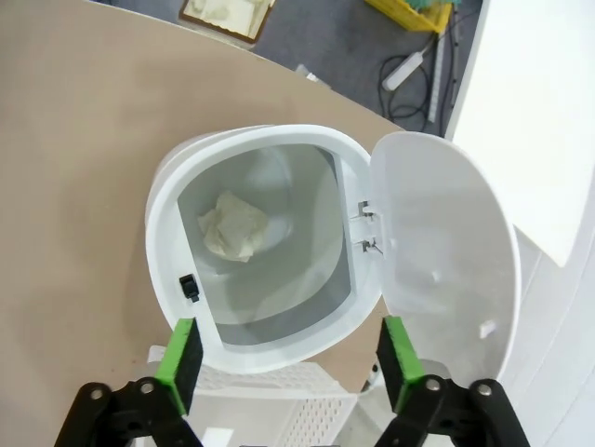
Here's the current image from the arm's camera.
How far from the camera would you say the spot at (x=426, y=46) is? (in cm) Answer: 135.7
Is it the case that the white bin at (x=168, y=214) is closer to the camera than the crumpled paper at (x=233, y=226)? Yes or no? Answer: yes
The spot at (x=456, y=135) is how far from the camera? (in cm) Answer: 39.1
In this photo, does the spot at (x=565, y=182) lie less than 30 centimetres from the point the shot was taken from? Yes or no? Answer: no
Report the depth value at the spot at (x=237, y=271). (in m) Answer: 0.304
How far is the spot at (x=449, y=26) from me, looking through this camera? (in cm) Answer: 137.9
